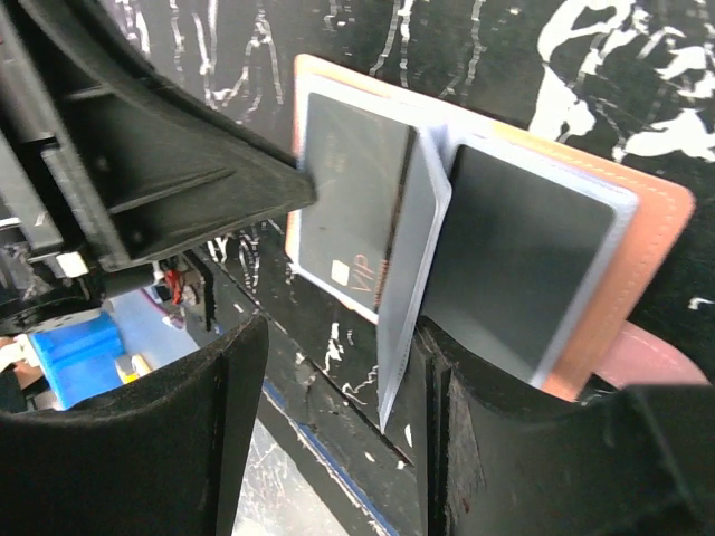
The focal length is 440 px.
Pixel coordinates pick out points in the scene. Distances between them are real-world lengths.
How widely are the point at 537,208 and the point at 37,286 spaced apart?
1.121 feet

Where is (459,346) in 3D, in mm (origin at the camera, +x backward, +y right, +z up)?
(-108, 25, -18)

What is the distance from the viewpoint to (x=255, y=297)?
0.31 meters

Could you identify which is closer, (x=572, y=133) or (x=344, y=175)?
(x=572, y=133)

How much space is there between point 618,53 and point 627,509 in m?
0.11

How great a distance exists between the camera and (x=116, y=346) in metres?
0.74

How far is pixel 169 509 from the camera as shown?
72 millimetres

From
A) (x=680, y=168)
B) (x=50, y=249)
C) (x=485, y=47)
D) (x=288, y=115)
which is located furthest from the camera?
(x=288, y=115)

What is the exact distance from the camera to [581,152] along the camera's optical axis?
4.78 inches

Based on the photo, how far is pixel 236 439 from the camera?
0.11m

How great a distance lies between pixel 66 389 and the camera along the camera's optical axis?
2.280ft

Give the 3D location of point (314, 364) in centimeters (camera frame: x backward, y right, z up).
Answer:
(-28.0, -2.8, -5.9)

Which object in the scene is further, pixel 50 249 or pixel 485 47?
pixel 50 249

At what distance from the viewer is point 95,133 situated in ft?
0.51

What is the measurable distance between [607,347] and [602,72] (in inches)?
3.03

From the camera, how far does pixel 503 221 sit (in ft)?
0.46

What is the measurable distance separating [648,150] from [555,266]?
39 millimetres

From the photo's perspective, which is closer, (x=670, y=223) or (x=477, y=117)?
(x=670, y=223)

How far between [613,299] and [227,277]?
27.8 cm

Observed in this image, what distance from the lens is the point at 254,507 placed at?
0.49 metres

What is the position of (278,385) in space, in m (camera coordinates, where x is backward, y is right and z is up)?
(-0.328, -0.059, -0.085)

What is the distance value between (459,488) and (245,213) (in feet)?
0.46

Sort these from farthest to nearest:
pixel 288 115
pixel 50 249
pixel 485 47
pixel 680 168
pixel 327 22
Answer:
pixel 288 115
pixel 327 22
pixel 50 249
pixel 485 47
pixel 680 168
